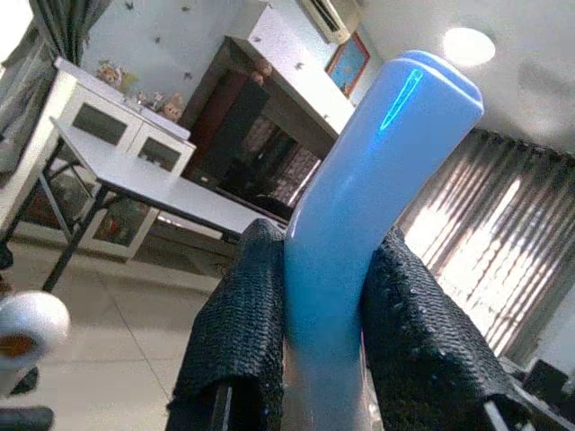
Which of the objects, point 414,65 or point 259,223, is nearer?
point 414,65

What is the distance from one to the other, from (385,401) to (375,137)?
4.9cm

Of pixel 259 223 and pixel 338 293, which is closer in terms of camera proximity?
pixel 338 293

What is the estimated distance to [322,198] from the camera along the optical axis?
0.252 feet

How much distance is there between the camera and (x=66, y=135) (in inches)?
45.52

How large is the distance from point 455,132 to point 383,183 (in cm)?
2.0

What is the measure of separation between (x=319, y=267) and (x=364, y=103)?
0.038 m

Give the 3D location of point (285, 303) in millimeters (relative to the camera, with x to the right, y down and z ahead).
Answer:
(0, 19, 76)

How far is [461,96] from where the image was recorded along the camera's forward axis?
2.91 inches

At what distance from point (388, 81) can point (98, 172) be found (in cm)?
104.2

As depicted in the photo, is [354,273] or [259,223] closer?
[354,273]

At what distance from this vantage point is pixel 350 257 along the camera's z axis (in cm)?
7.7

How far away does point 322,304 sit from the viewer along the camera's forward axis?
0.254ft

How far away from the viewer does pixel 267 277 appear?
0.071 meters

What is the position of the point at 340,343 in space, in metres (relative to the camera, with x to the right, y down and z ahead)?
(0.012, 0.028, 0.078)

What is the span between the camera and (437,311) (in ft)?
0.198

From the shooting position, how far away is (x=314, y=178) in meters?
0.085

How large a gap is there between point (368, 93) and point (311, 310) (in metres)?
0.050

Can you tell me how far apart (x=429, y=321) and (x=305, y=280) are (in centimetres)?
2.6

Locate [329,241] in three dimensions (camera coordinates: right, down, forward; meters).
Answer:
(0.009, 0.006, 0.075)

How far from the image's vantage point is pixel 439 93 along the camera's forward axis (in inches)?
2.88
